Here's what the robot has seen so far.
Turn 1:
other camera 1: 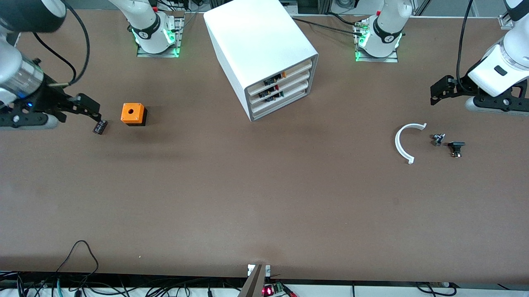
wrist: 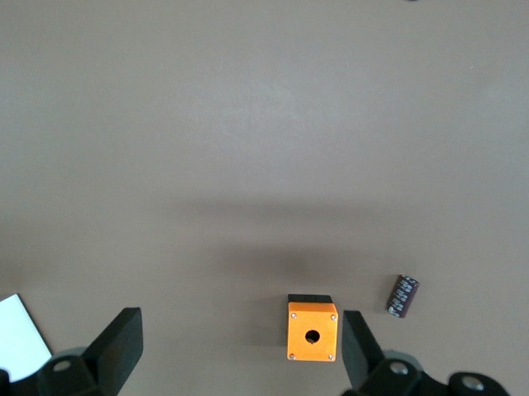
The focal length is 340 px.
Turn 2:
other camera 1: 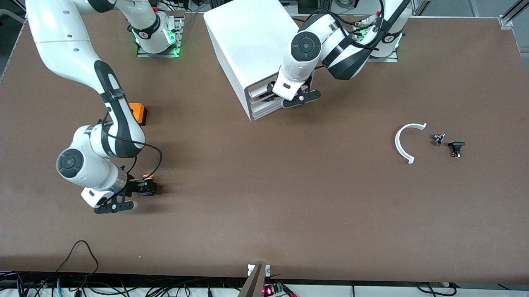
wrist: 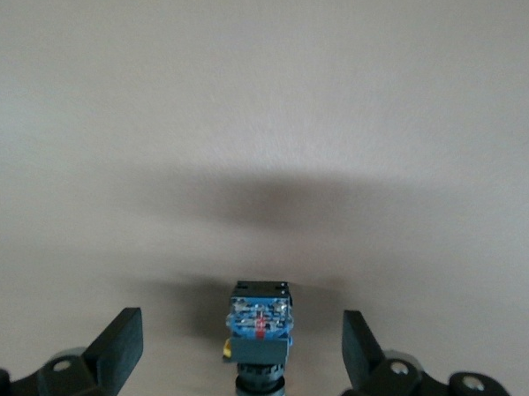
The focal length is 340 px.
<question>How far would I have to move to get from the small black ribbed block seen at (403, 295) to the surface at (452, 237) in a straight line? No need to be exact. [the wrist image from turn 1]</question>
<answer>Approximately 123mm</answer>
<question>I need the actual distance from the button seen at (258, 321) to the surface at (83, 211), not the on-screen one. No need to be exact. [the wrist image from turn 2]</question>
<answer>Approximately 134mm</answer>
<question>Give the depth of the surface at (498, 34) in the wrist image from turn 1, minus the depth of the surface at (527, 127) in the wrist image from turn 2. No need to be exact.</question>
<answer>297mm</answer>
